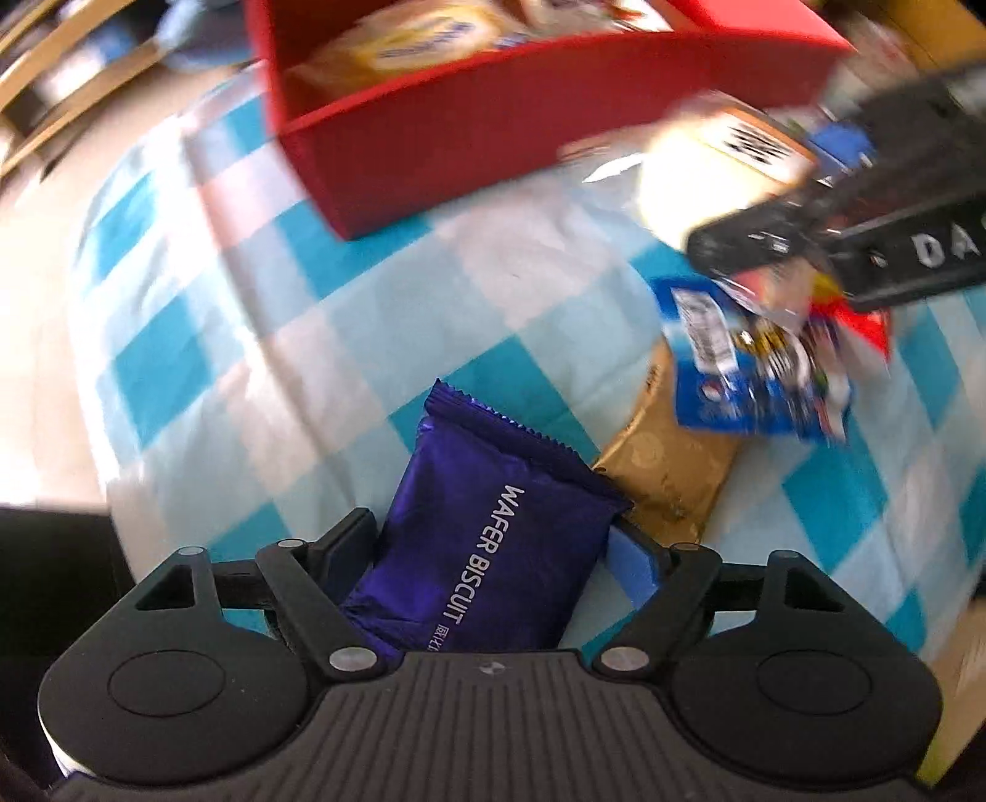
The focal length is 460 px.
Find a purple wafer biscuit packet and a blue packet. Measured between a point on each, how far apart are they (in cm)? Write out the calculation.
Purple wafer biscuit packet: at (486, 530), depth ≈ 13.7 cm
Blue packet: at (739, 383), depth ≈ 13.8 cm
Gap across the image ≈ 9.6 cm
Depth gap = 13.8 - 13.7 = 0.1 cm
Total distance = √(gap across the image² + depth gap²) = √(9.6² + 0.1²) = 9.6 cm
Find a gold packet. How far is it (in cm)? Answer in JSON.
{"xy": [671, 456], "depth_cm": 14.8}
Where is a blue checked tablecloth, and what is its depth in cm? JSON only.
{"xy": [259, 333], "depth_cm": 16.7}
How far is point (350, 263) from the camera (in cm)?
17.1
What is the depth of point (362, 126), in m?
0.120
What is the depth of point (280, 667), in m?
0.055
